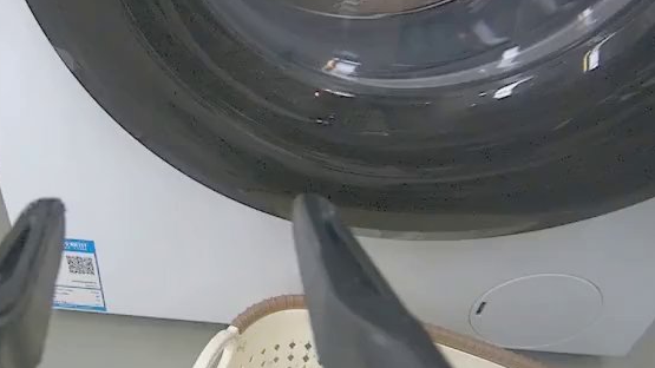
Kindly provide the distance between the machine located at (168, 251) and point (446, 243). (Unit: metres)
0.249
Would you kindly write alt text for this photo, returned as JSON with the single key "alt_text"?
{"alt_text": "Close-up from a gripper camera of a white front-loading washing machine with a dark round door, with a cream basket with a brown rim below it."}
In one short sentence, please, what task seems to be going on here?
A gripper seems to be doing laundry at a washing machine, though the exact step isn't clear.
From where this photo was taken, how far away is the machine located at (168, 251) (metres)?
0.529
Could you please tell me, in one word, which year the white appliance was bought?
Unknown
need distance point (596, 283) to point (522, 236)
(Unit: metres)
0.096
